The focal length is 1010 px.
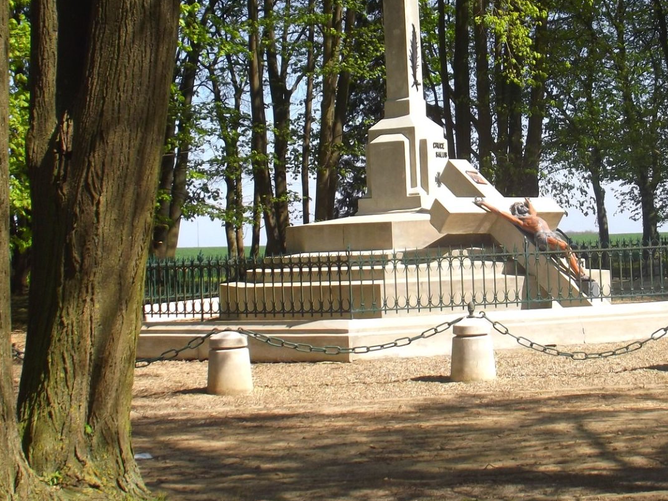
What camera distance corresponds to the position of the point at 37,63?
5.46 metres

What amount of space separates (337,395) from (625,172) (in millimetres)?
19350

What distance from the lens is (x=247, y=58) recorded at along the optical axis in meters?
25.5

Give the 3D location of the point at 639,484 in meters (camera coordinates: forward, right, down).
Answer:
(6.04, 1.84, 1.41)

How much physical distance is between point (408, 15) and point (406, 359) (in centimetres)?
699

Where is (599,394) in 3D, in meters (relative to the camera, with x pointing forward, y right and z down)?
(9.37, 2.49, 1.35)

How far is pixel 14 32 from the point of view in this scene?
1532cm

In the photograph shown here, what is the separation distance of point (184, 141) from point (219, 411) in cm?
1230

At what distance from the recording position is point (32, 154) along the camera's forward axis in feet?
17.8

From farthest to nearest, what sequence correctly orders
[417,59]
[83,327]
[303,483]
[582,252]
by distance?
[417,59], [582,252], [303,483], [83,327]

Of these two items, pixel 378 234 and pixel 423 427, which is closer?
pixel 423 427

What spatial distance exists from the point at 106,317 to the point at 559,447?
3.49 meters

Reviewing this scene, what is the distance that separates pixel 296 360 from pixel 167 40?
758cm

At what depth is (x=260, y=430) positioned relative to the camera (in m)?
8.54

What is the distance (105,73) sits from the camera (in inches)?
206

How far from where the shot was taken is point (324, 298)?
44.5 feet

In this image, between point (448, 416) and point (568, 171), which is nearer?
point (448, 416)

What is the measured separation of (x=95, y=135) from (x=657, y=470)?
4.00 metres

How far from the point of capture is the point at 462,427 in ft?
26.8

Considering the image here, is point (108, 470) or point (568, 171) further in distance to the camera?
point (568, 171)

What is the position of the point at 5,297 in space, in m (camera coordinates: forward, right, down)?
(4.79, -1.51, 0.21)

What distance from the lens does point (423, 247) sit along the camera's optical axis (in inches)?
596

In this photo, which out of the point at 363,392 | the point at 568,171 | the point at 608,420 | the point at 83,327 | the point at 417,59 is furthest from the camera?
the point at 568,171
